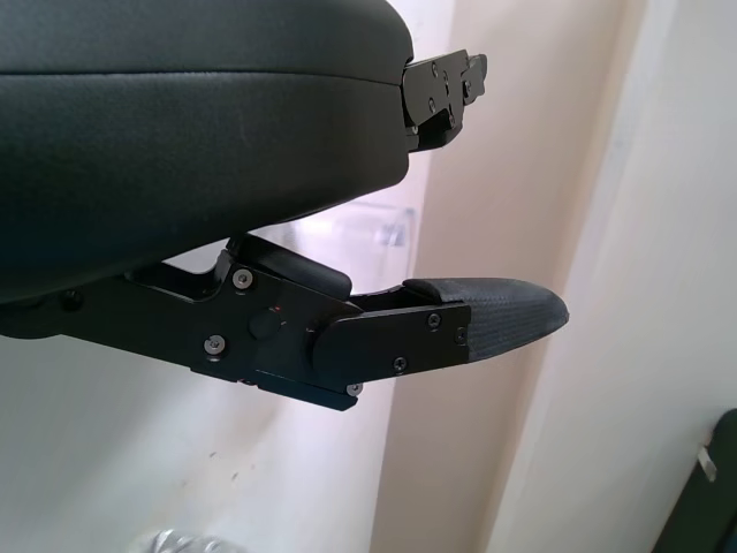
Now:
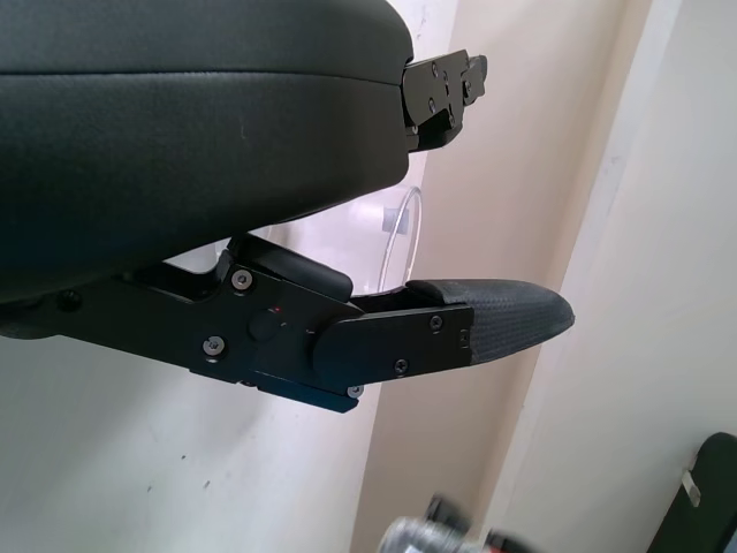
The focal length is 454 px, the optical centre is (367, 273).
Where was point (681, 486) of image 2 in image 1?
[697, 462]
